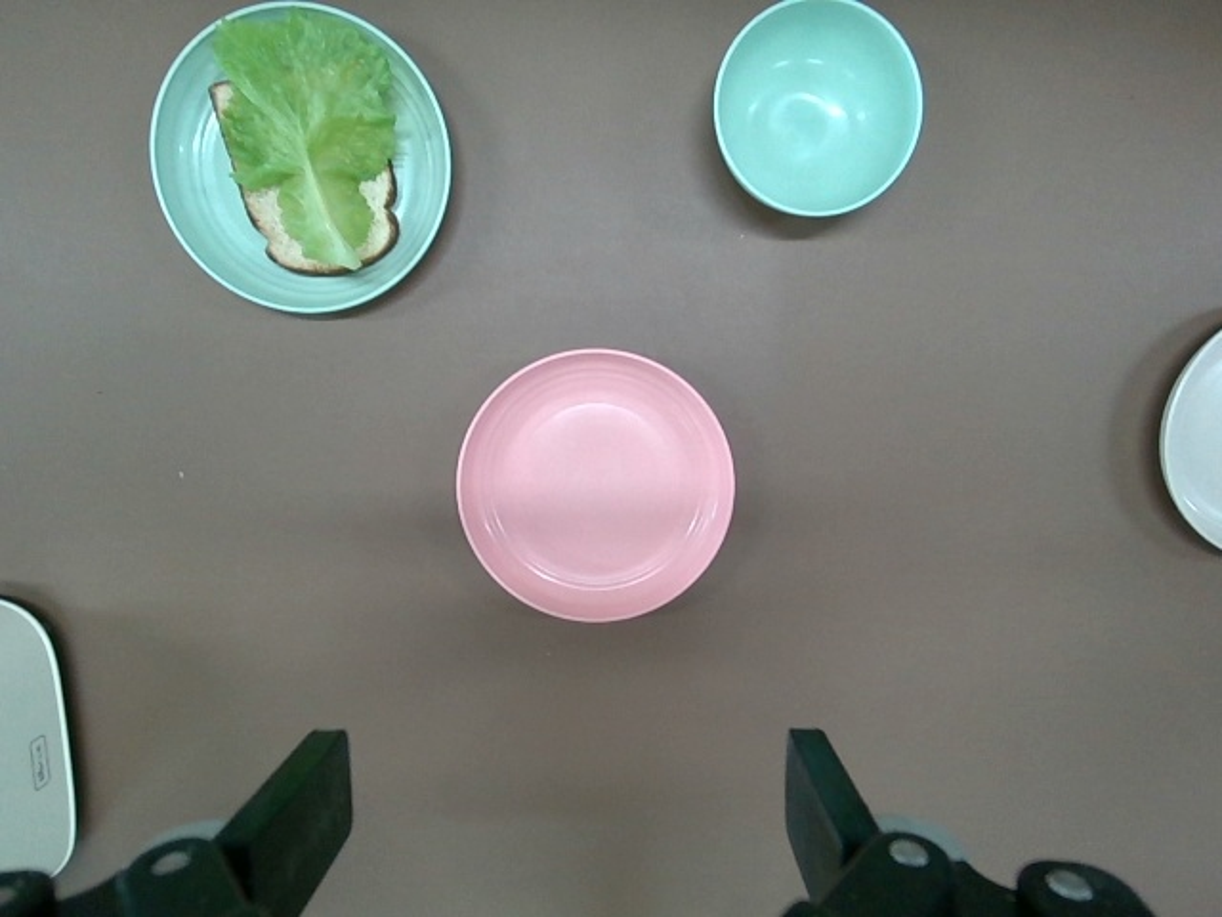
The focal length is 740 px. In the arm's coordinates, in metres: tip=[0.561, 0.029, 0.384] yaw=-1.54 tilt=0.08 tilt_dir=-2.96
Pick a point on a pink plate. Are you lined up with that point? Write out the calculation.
Pink plate: pixel (596, 467)
Spot straight below the gripper: (596, 460)
Error right in the picture ≈ 0.000 m
Error up in the picture ≈ -0.005 m
Picture right, in the arm's axes = (cos(yaw), sin(yaw)) = (cos(-1.54), sin(-1.54)) = (0.031, -1.000)
Picture up, in the arm's axes = (-sin(yaw), cos(yaw)) = (1.000, 0.031)
Move = error right · picture right + error up · picture up = 0.000 · (0.031, -1.000) + (-0.005) · (1.000, 0.031) = (-0.005, 0.000) m
Goal = tip + move = (0.561, 0.029) + (-0.005, 0.000) = (0.556, 0.029) m
Distance to move = √((-0.005)² + 0.000²) = 0.005 m
Lined up (within 0.02 m)? 0.005 < 0.02, so yes
